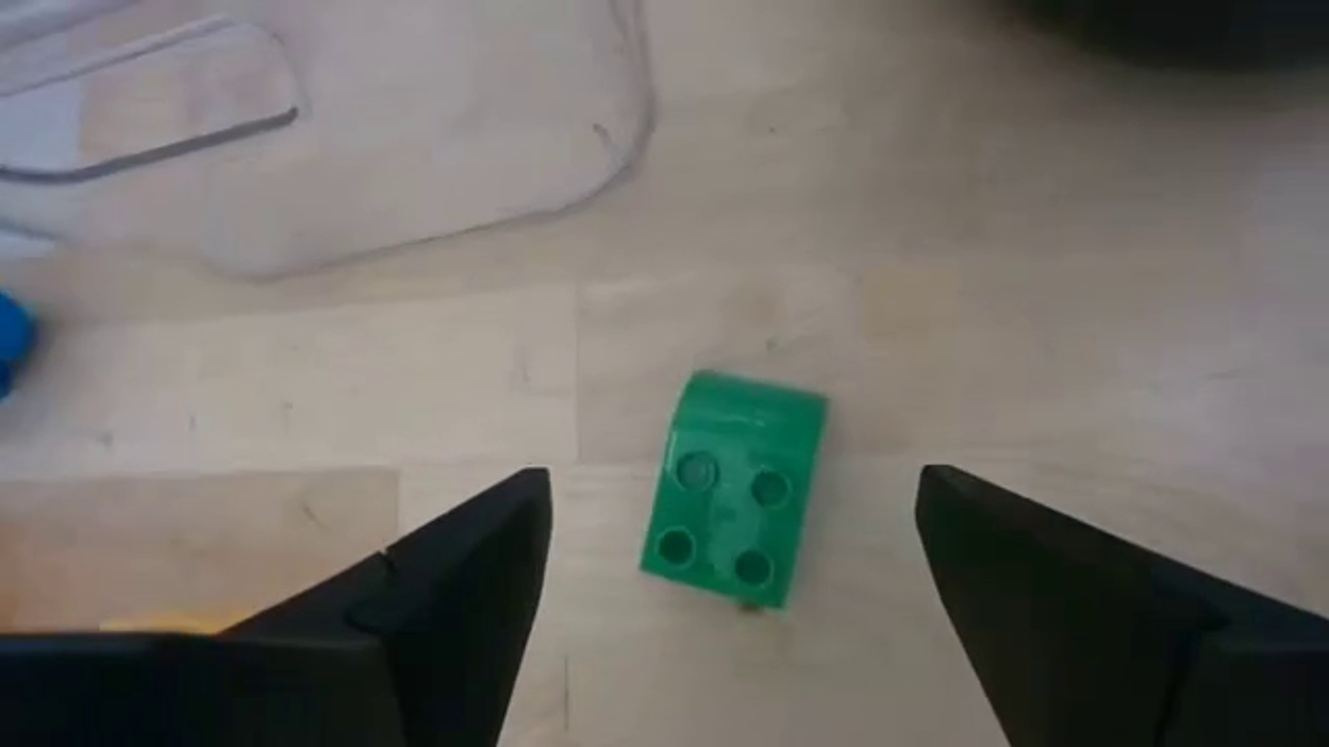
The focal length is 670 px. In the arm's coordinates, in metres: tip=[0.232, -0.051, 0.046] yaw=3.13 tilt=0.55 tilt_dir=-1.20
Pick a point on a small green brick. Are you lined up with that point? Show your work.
Small green brick: at (731, 488)
Spot straight below the gripper: (756, 487)
Offset right in the image: about -0.006 m
Offset up in the image: about 0.000 m
Image right, in the arm's axes = (cos(yaw), sin(yaw)) = (cos(3.13), sin(3.13)) = (-1.000, 0.012)
Image up, in the arm's axes = (-sin(yaw), cos(yaw)) = (-0.012, -1.000)
Move = offset right * image right + offset up * image up = -0.006 * (-1.000, 0.012) + 0.000 * (-0.012, -1.000) = (0.006, 0.000) m
Target = tip + move = (0.232, -0.051) + (0.006, 0.000) = (0.238, -0.051) m
Length of the move = sqrt(0.006^2 + 0.000^2) = 0.006 m
Lined up (within 0.02 m)? 0.006 < 0.02, so yes
